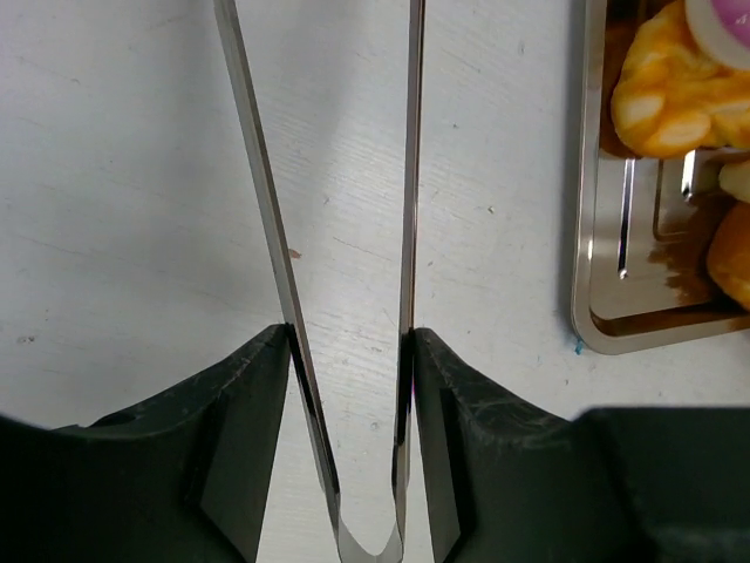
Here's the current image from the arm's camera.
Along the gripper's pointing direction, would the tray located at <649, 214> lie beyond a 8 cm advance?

Yep

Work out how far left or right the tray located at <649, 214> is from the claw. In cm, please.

17 cm right

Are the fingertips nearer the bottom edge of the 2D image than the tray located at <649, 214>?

Yep

